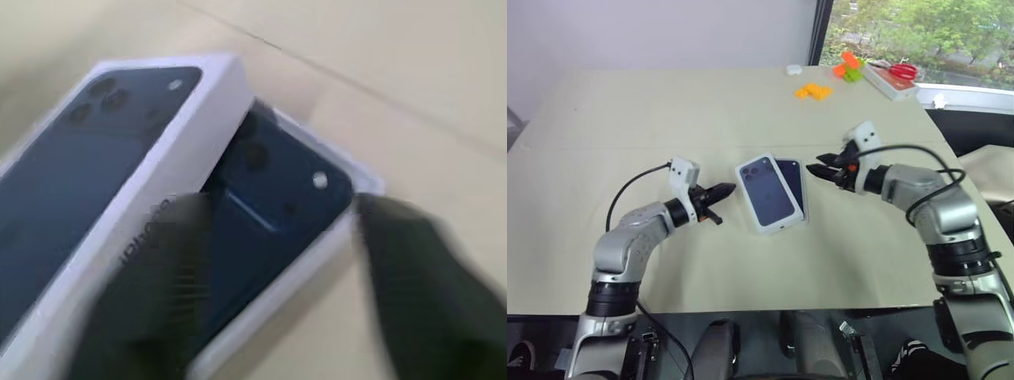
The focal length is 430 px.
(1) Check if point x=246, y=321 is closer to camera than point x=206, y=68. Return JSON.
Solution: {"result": true}
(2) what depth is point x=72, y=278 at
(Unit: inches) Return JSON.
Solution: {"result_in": 5}
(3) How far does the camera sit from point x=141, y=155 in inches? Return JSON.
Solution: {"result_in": 6}
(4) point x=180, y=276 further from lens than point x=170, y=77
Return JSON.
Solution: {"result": false}
